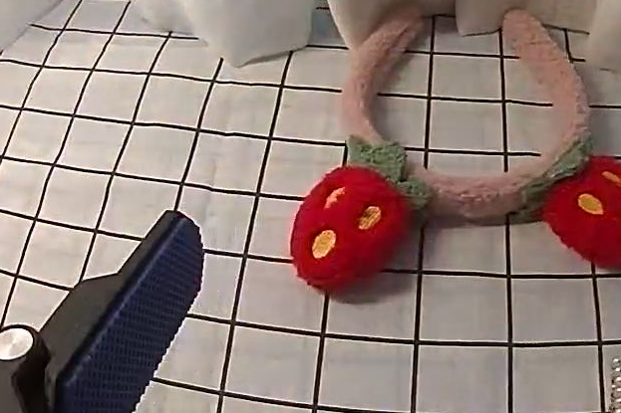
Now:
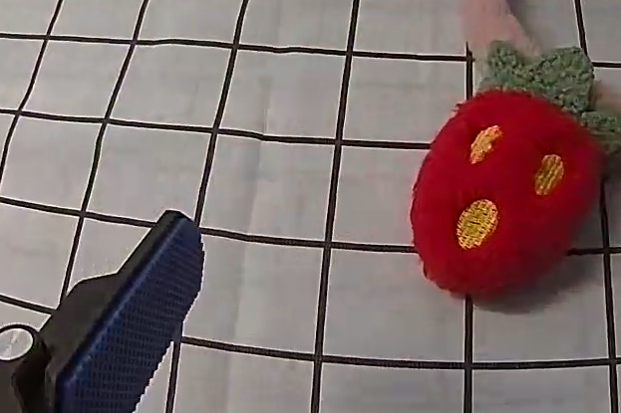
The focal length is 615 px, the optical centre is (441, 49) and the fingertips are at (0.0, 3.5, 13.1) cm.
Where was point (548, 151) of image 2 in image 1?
[371, 204]
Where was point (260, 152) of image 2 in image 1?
[210, 199]
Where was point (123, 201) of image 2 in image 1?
[123, 224]
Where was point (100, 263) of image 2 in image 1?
[105, 265]
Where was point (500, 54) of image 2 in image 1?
[354, 143]
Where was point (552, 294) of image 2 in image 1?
[381, 296]
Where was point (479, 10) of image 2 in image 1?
[350, 113]
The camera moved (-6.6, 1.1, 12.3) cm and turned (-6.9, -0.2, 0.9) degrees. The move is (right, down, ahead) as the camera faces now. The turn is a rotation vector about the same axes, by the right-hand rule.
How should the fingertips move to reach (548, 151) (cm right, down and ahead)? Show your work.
Match in image 1: (371, 204)
Lens distortion: small
Without the rotation = (371, 204) rotated by (6.9, 0.2, -0.9) degrees = (377, 128)
Disparity in x = 377 − 548 = -171 px
Pixels from centre = 377 − 441 = -64 px
Depth = (focal length × move right − pixels from centre × move ahead) ÷ disparity = (615 × (-6.6) − (-64) × 12.3) ÷ (-171) = (-4059 − (-787.2)) ÷ (-171) = -3271.8 ÷ (-171) = 19.1 cm
Right of the camera = (x − centre x) × depth ÷ focal length = (548 − 441) × 19.1 ÷ 615 = 3.3 cm
Down from the camera = (y − centre y) × depth ÷ focal length = (151 − 49) × 19.1 ÷ 615 = 3.2 cm
Offset = (right, down, depth) − fingertips = (3.3, 3.2, 19.1) − (0.0, 3.5, 13.1) = (3.3, -0.3, 6.0) cm
Would the fingertips close on that exact spot? no
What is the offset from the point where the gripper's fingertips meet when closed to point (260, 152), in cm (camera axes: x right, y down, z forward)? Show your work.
Match in image 1: (210, 199)
Lens distortion: too large to triangulate
Estimated depth ≈ 21.6 cm
Right of the camera ≈ -6.6 cm
Down from the camera ≈ 3.8 cm
Offset = (right, down, depth) − fingertips = (-6.6, 3.8, 21.6) − (0.0, 3.5, 13.1) = (-6.6, 0.3, 8.5) cm
Would the fingertips close on that exact spot? no
